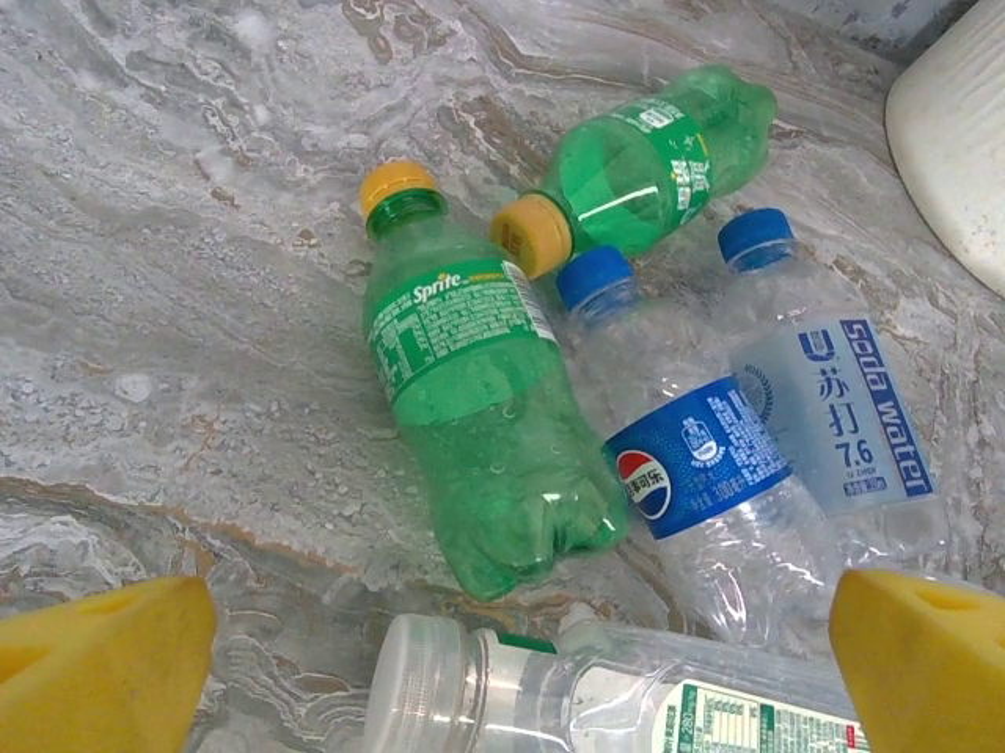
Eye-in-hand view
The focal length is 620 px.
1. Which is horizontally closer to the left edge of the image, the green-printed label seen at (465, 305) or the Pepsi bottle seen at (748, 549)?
The green-printed label
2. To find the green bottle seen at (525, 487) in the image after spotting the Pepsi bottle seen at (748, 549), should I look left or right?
Left
